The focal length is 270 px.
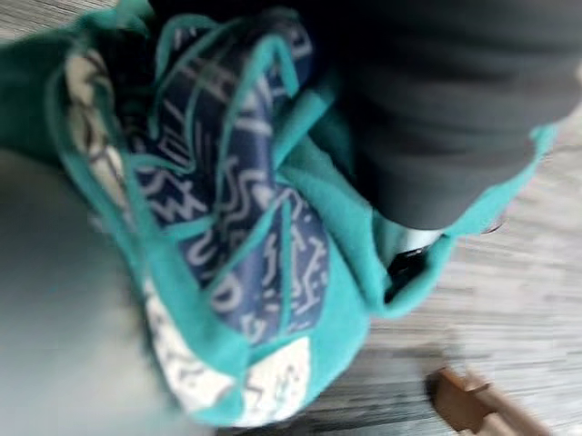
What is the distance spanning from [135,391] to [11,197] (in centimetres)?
8.4

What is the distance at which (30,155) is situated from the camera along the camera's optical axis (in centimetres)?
10.9

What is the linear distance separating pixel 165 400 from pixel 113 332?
0.034 m

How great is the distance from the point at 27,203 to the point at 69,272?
1.21 inches

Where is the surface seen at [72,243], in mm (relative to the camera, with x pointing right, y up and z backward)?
(-84, -6, -102)

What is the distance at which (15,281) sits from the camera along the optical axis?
9.0 centimetres

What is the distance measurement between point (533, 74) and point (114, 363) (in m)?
0.178

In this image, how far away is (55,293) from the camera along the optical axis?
0.094 metres

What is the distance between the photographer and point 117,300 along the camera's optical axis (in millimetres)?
103

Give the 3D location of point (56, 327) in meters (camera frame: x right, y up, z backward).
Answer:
(-0.080, -0.033, -0.091)

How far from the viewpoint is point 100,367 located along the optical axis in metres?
0.095

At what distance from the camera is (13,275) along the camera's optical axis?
3.57 inches

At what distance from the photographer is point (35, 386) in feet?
0.273

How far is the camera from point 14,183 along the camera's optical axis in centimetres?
10.2

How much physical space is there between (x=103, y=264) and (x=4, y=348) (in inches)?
1.39

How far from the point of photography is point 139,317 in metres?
0.105

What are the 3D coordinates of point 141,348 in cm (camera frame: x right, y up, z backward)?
(-5.9, -4.6, -10.4)
